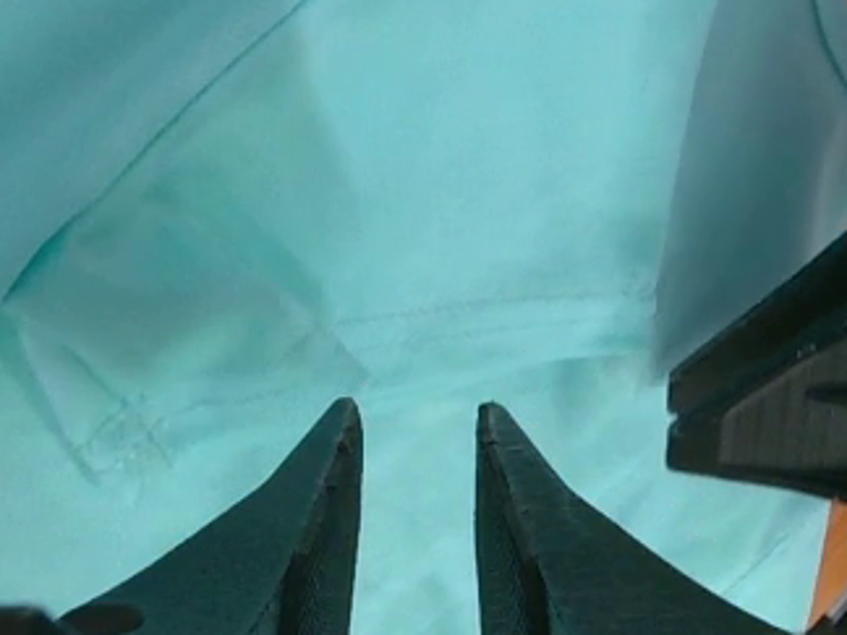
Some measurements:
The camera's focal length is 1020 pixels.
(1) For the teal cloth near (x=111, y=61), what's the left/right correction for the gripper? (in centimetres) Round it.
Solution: left 5 centimetres
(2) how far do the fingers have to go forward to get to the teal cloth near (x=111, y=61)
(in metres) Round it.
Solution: 0.04 metres
